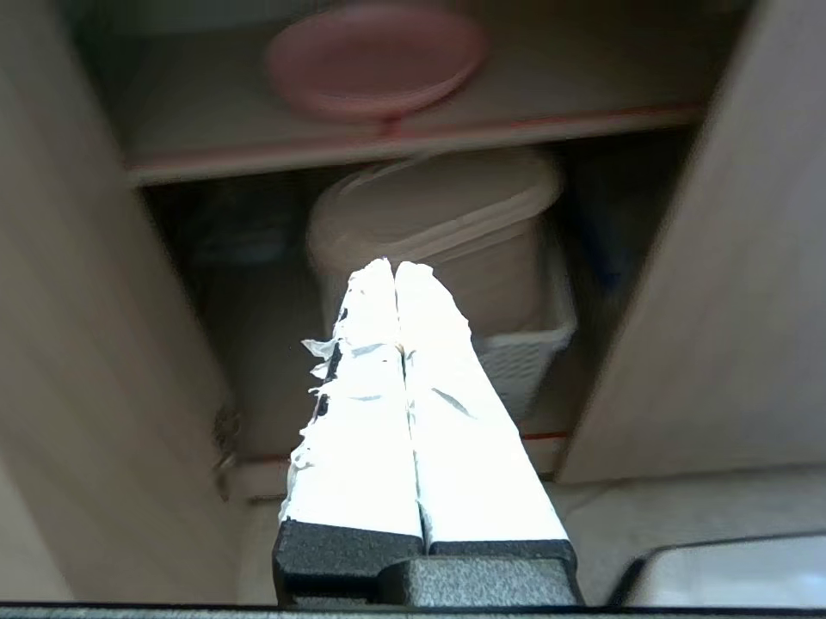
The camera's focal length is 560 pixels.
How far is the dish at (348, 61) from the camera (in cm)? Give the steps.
Actual size ≈ 19.9 cm
Edges: (266, 61), (482, 61)
Size in the image = 482 − 266 = 216 px
Distance from the camera = focal length × actual size ÷ size in the image = 560 × 19.9 ÷ 216 = 51.6 cm
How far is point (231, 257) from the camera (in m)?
1.015
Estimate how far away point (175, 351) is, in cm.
52.6
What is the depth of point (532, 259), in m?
0.589
